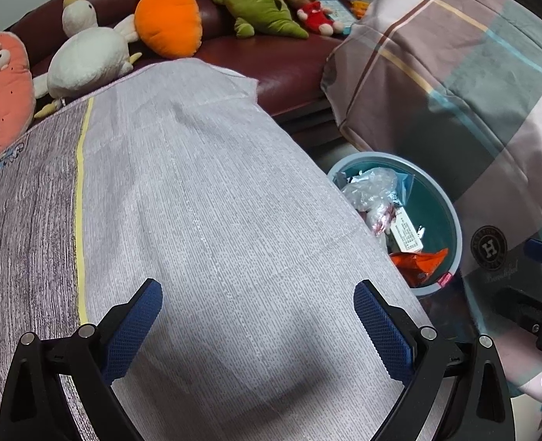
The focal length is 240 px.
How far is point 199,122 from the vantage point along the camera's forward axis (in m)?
0.275

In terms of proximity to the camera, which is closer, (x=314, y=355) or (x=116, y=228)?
(x=314, y=355)

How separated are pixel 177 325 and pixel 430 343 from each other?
15.6 cm

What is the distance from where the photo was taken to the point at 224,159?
0.793 ft

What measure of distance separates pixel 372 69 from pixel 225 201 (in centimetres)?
39.3

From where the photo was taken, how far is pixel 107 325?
6.5cm

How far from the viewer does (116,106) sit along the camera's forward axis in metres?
0.308

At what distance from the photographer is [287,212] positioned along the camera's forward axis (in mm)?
209

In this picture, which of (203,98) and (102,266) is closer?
(102,266)

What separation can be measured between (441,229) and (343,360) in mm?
297

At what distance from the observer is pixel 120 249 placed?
0.590 ft

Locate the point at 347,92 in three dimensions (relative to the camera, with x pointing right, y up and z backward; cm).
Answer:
(17.0, 27.5, -44.8)

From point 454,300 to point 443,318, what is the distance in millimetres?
63

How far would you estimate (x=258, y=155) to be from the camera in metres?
0.243

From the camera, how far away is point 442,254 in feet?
0.795

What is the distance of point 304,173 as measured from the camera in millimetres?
233

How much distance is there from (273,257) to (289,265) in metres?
0.014

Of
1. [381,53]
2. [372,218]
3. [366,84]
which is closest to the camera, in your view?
[372,218]

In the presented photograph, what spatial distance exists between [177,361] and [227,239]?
0.342 ft

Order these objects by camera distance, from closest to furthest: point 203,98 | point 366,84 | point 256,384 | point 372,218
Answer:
point 256,384
point 372,218
point 203,98
point 366,84

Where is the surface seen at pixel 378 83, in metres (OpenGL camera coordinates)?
(0.212, 0.260, -0.372)

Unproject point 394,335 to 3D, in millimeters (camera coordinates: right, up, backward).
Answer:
(45, -41, -70)

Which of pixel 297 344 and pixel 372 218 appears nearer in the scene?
pixel 297 344
